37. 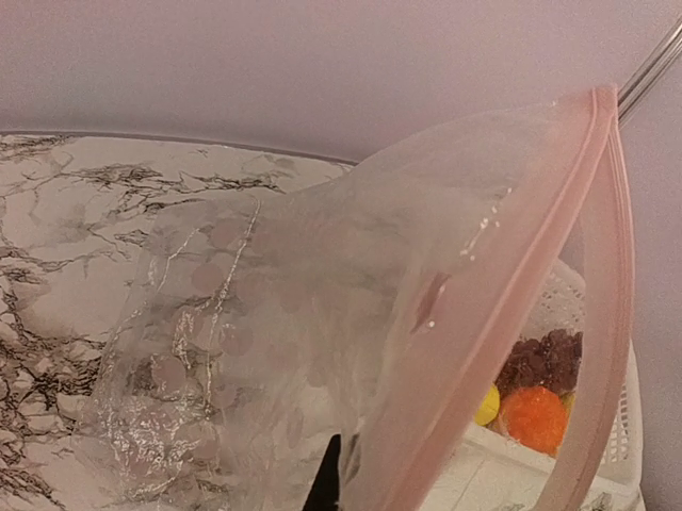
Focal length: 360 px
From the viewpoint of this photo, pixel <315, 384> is 306 mm away.
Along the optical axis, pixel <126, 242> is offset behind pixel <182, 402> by 56 mm.
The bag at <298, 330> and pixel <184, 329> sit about 107 mm from each other.
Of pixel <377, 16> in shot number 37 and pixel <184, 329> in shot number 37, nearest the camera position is pixel <184, 329> in shot number 37.
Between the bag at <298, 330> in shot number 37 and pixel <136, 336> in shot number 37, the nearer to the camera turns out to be pixel <136, 336> in shot number 37.
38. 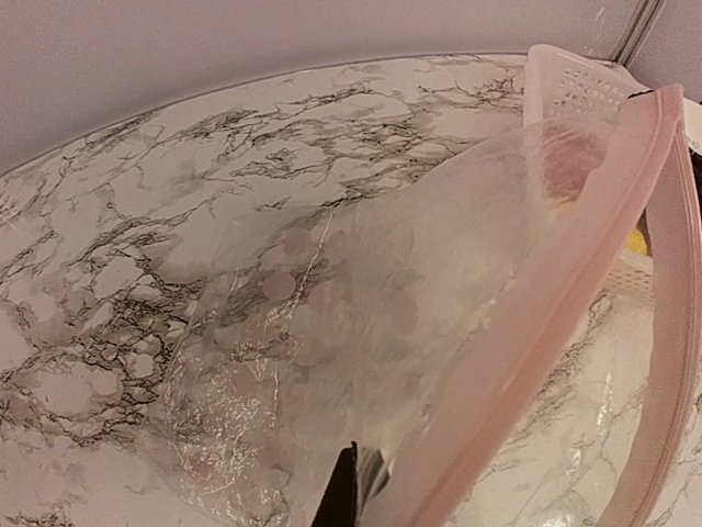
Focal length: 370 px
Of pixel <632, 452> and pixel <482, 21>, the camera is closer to pixel <632, 452>.
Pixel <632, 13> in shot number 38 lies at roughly 441 mm from the camera.
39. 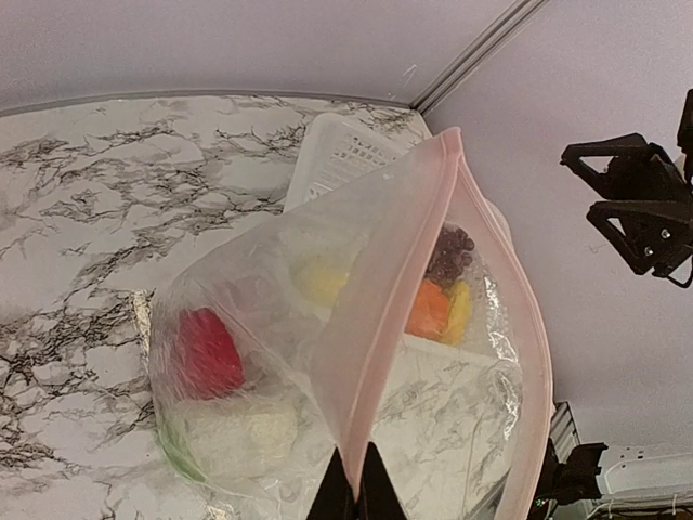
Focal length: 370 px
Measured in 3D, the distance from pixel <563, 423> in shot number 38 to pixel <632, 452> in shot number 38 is 87 mm.
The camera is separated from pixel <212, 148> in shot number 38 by 378 mm.
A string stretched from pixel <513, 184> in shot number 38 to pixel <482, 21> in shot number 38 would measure 295 mm.
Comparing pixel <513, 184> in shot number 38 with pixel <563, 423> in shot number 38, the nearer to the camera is pixel <563, 423> in shot number 38.
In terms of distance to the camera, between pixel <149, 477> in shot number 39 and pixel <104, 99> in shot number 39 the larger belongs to pixel <104, 99> in shot number 39.
